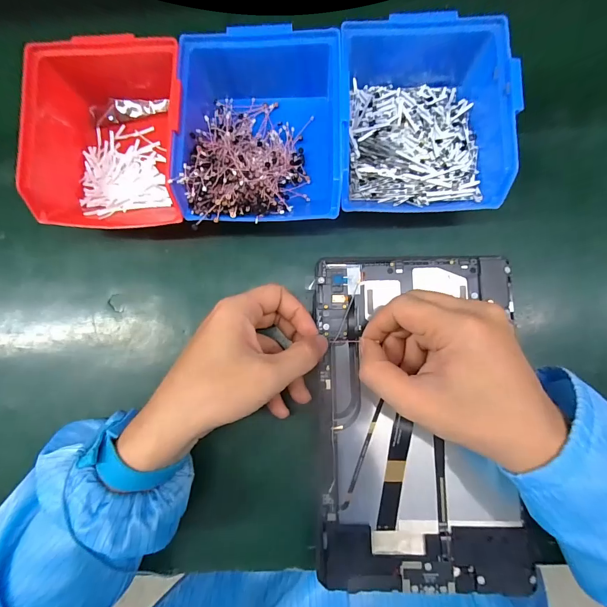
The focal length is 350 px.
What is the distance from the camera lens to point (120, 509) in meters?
0.210

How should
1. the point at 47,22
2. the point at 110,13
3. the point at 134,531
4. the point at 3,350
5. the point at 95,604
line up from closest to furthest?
the point at 134,531
the point at 95,604
the point at 3,350
the point at 47,22
the point at 110,13

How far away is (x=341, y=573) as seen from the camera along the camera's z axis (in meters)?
0.251

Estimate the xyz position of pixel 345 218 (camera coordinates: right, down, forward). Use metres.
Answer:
(0.037, -0.075, 0.306)

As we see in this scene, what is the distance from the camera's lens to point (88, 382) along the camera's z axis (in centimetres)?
30.0

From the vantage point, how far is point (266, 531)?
0.292m

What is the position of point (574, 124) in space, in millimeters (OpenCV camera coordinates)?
(239, -158, 306)

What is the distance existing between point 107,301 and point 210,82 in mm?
214

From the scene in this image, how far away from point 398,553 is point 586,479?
0.135m

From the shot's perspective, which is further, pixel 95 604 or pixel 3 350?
pixel 3 350

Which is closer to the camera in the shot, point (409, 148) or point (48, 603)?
point (48, 603)

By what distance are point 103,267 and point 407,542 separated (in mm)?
332

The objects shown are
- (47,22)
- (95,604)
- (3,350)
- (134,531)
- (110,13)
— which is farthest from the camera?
(110,13)

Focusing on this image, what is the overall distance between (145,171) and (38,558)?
294 millimetres

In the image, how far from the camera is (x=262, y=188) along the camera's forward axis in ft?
0.910

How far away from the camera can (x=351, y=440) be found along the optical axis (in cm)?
26.6

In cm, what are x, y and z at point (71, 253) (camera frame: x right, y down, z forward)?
(-20.9, -4.5, 31.3)

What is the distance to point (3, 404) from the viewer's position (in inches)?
11.69

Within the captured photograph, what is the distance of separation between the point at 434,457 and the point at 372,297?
12.9 cm

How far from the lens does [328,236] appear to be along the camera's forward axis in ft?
1.012

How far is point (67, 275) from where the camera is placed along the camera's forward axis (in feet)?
1.031

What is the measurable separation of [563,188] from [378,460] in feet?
0.913

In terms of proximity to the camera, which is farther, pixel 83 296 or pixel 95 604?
pixel 83 296
